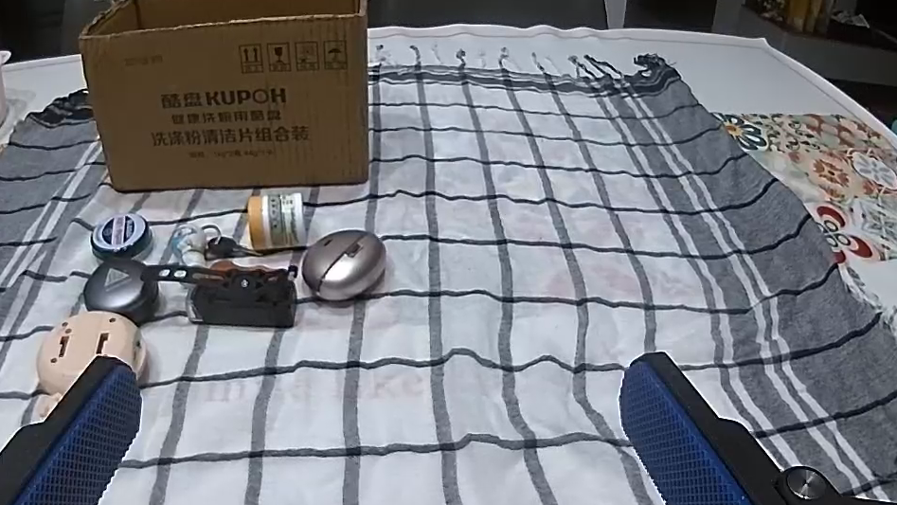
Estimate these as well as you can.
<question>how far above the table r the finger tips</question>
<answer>0.171m.</answer>
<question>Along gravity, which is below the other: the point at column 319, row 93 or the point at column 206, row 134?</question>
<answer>The point at column 206, row 134.</answer>
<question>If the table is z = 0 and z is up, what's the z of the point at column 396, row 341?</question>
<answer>0.000m.</answer>
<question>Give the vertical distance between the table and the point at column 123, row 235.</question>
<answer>0.017m.</answer>
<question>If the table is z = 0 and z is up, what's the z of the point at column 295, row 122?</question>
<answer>0.064m.</answer>
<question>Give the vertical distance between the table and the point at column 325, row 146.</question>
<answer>0.041m.</answer>
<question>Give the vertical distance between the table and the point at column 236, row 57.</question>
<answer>0.122m.</answer>
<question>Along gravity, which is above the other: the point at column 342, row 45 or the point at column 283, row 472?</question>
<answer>The point at column 342, row 45.</answer>
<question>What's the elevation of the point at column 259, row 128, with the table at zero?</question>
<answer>0.060m.</answer>
